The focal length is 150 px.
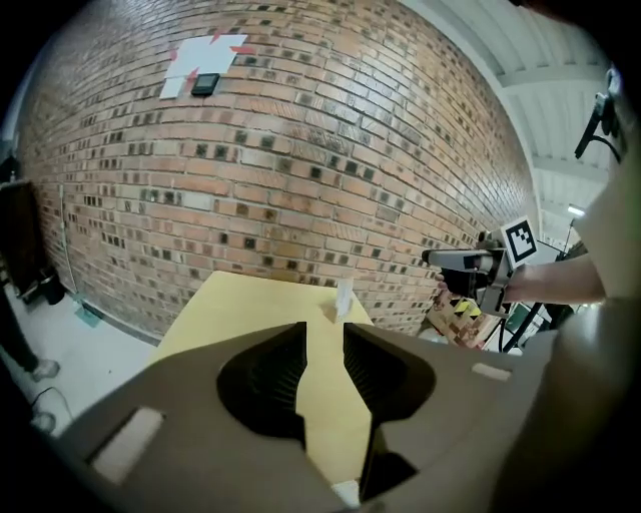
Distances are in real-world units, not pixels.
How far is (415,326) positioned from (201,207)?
1537 mm

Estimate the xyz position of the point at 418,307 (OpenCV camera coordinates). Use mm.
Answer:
(684, 392, 949)

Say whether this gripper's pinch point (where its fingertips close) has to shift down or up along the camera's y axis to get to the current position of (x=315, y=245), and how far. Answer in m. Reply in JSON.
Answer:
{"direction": "up", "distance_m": 0.081}

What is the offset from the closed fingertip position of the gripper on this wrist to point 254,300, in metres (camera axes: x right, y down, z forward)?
(-0.236, 0.105, 0.359)

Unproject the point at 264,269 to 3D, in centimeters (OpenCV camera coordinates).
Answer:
(-23.9, 6.7, 59.5)

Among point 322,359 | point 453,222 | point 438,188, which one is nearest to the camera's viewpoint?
point 322,359

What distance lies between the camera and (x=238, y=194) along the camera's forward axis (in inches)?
18.42

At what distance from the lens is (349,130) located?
453mm

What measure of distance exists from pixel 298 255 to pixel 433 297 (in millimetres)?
1027

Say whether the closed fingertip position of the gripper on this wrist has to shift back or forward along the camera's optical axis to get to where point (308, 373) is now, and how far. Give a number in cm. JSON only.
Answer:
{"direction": "forward", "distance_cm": 17.6}

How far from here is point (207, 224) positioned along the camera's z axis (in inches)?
18.87

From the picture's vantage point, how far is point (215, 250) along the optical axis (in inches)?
20.54

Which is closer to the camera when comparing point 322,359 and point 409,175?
point 322,359

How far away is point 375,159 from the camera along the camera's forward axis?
1.684 ft

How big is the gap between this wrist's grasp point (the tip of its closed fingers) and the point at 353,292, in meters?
0.611

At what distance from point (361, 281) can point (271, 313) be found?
453 millimetres

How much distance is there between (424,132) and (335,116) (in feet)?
1.384

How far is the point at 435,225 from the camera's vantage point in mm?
701

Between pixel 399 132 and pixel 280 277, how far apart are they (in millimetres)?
783

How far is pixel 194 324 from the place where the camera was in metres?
0.300

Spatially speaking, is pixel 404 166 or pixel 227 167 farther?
pixel 404 166

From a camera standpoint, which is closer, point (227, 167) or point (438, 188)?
point (227, 167)

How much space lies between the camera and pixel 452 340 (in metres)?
0.757

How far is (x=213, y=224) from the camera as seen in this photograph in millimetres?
484

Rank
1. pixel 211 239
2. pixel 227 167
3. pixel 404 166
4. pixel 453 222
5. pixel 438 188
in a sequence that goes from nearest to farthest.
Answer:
1. pixel 227 167
2. pixel 211 239
3. pixel 404 166
4. pixel 438 188
5. pixel 453 222

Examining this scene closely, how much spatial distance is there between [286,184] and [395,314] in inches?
38.38

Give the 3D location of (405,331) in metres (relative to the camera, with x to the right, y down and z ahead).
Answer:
(0.654, 0.626, 1.039)
